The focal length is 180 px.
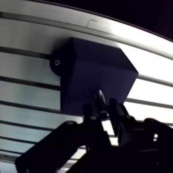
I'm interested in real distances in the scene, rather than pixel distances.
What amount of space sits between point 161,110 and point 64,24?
0.839 ft

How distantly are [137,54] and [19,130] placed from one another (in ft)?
0.836

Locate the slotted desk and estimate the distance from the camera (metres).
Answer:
(24, 89), 0.269 metres

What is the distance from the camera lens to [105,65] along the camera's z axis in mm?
184

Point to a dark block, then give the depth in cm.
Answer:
(94, 69), 18.4 cm

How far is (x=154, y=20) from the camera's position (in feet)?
0.775

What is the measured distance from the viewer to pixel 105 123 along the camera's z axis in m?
0.336

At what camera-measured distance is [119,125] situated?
141mm

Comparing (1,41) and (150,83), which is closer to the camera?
(1,41)

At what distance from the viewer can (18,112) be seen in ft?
0.967

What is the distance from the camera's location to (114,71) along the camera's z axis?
18.8cm

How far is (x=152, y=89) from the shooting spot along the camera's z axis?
30.5 centimetres

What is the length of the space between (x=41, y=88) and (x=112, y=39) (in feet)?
0.429

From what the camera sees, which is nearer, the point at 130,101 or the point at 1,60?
the point at 1,60

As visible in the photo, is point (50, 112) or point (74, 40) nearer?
point (74, 40)

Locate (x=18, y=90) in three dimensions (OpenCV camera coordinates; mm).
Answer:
(-108, 6, 268)

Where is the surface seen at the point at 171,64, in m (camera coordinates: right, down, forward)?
(0.147, -0.038, 0.279)

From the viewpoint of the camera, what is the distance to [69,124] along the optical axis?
0.420 ft

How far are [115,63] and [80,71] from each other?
1.67 inches
